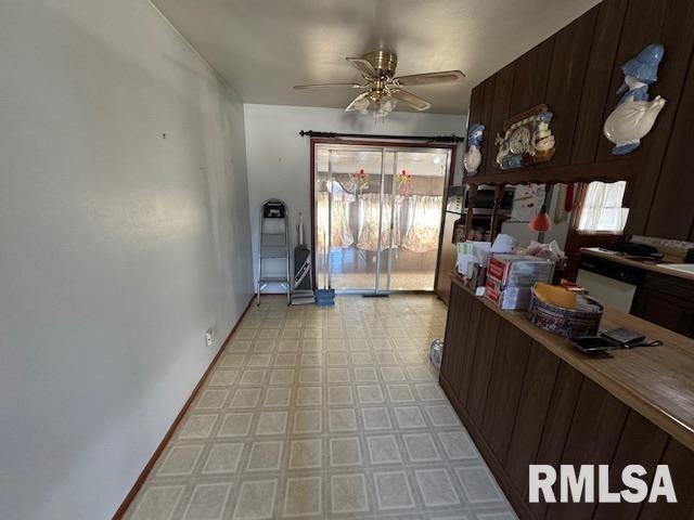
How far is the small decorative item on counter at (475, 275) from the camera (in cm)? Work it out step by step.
Endpoints: (481, 264), (473, 291)
Physical size ~ 16.6 cm
Size in the image = sqrt((481 - 473)**2 + (291 - 264)**2) = 28 px
Focal length ~ 270 px
Distance = focal length * physical size / size in the image = 270 * 16.6 / 28 = 160.1 cm
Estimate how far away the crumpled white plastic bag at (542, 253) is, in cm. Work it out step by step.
Endpoints: (518, 249), (565, 262)
Physical size ~ 25.7 cm
Size in the image = sqrt((565 - 518)**2 + (262 - 249)**2) = 49 px
Distance = focal length * physical size / size in the image = 270 * 25.7 / 49 = 141.6 cm
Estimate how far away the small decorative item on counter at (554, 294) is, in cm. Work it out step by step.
Endpoints: (533, 289), (576, 301)
Physical size ~ 19.3 cm
Size in the image = sqrt((576 - 533)**2 + (301 - 289)**2) = 45 px
Distance = focal length * physical size / size in the image = 270 * 19.3 / 45 = 115.8 cm
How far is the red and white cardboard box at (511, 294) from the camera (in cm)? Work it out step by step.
Endpoints: (484, 291), (529, 299)
Physical size ~ 22.8 cm
Size in the image = sqrt((529 - 484)**2 + (299 - 291)**2) = 46 px
Distance = focal length * physical size / size in the image = 270 * 22.8 / 46 = 133.8 cm
